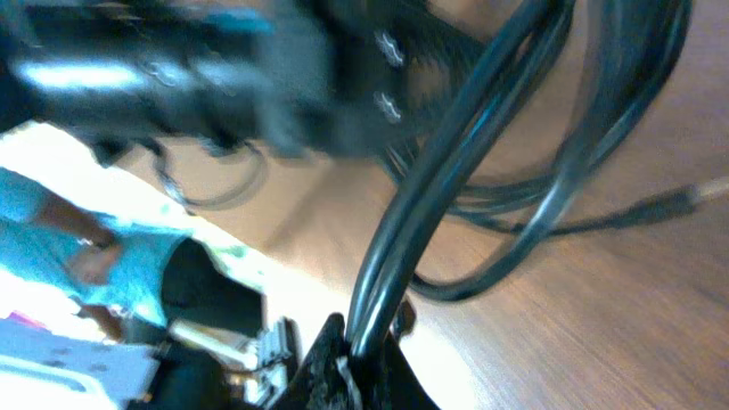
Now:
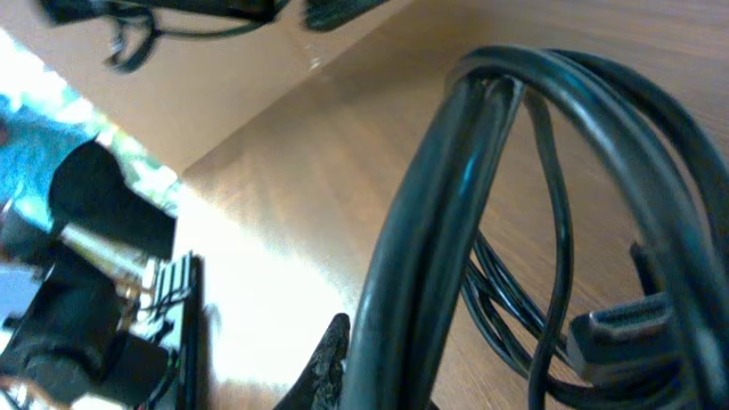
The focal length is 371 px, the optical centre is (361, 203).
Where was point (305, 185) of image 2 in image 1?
[378, 226]
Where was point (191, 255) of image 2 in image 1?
[285, 320]
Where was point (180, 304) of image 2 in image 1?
[281, 366]
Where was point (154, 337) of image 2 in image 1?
[263, 403]
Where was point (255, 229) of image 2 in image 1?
[339, 280]
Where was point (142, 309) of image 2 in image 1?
[247, 379]
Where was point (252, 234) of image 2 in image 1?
[336, 285]
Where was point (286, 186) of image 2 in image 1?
[360, 232]
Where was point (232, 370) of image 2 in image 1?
out of view
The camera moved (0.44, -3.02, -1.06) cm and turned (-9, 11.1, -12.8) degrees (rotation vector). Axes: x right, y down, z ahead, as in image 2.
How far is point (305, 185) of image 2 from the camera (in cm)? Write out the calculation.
Match in image 1: (378, 226)
Lens distortion: small
Corrected for the turn = (378, 226) rotated by (9, -11.1, 12.8) degrees = (307, 163)
Shift in y = 163 - 185 = -22 px
Pixels from centre = 163 - 203 = -40 px
Depth = (focal length × move down - pixels from centre × move ahead) / shift = (371 × (-3.02) - (-40) × (-1.06)) / (-22) = (-1120.42 - 42.4) / (-22) = -1162.82 / (-22) = 52.9 cm
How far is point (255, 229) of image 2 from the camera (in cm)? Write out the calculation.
Match in image 1: (339, 280)
Lens distortion: small
Corrected for the turn = (339, 280) rotated by (9, -11.1, 12.8) degrees = (256, 208)
Shift in y = 208 - 229 = -21 px
Pixels from centre = 208 - 203 = 5 px
Depth = (focal length × move down - pixels from centre × move ahead) / shift = (371 × (-3.02) - 5 × (-1.06)) / (-21) = (-1120.42 - (-5.3)) / (-21) = -1115.12 / (-21) = 53.1 cm
